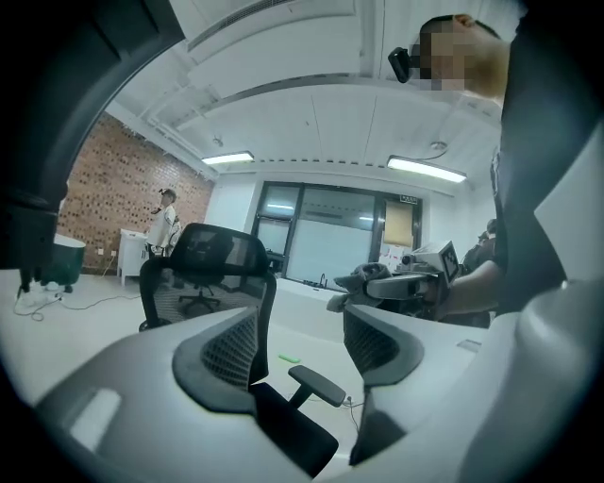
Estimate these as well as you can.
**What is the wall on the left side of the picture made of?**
Reddish-brown brick

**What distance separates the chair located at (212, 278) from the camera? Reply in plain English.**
The distance from the camera to the chair located at (212, 278) is 0.48 metres.

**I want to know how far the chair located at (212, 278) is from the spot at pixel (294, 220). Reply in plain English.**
The vector from the chair located at (212, 278) to the spot at pixel (294, 220) has a length of 2.66 metres.

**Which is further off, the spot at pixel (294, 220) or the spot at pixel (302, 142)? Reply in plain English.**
Between the spot at pixel (302, 142) and the spot at pixel (294, 220), the one that lies farther from the camera is the spot at pixel (294, 220).

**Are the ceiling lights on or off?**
The ceiling lights are on.

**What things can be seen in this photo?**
There are people, a black mesh office chair, a brick wall, windows, ceiling lights, a white cabinet and the gripper's jaws.

